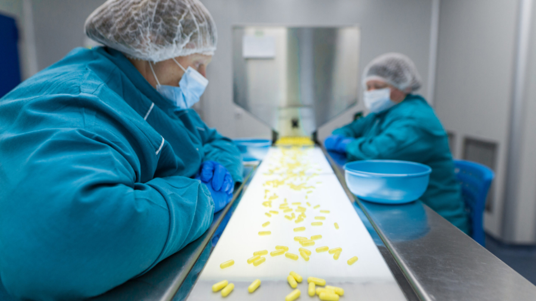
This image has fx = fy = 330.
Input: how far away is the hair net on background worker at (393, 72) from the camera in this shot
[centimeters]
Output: 132.4 cm
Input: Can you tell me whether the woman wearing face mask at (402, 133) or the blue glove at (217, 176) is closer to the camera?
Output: the blue glove
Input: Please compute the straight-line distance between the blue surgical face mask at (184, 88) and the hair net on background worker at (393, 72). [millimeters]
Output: 882 mm
